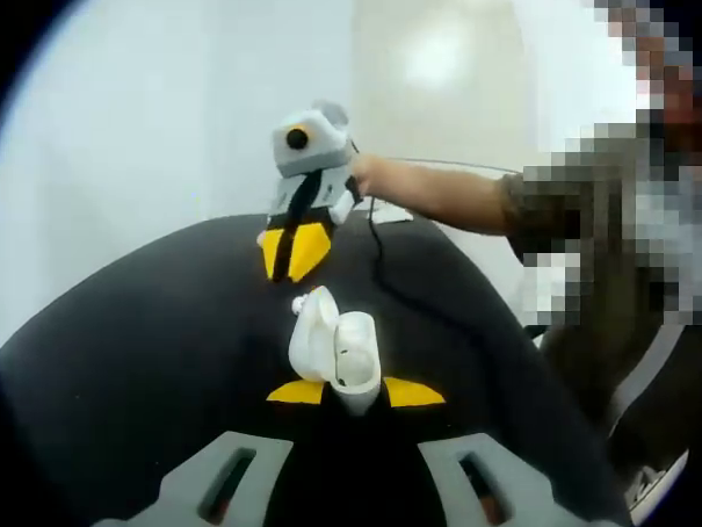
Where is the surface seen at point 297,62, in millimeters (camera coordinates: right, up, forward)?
(-171, 625, 560)

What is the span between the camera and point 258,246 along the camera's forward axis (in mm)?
383

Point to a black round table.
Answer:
[129, 362]

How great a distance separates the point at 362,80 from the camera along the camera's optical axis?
1.914 ft

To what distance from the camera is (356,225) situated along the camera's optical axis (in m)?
0.498

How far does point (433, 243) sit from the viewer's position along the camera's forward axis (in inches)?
14.64

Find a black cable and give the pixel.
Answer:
(378, 258)

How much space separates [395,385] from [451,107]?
776mm

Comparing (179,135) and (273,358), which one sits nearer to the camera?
(273,358)

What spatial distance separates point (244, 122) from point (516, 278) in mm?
1070

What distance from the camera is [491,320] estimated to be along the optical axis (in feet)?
0.554

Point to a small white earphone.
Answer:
(298, 307)

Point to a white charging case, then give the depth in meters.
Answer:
[355,368], 0.102 meters

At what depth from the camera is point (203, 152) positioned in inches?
26.24

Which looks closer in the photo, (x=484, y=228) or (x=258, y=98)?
(x=484, y=228)

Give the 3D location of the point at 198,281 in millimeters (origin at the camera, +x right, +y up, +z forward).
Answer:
(-185, -21, 258)

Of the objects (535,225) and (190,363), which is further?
(535,225)

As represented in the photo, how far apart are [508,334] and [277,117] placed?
784mm

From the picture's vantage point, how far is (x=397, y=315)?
18.8cm

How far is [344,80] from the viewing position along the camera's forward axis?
1.922 ft

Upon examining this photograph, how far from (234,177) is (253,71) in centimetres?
37.5
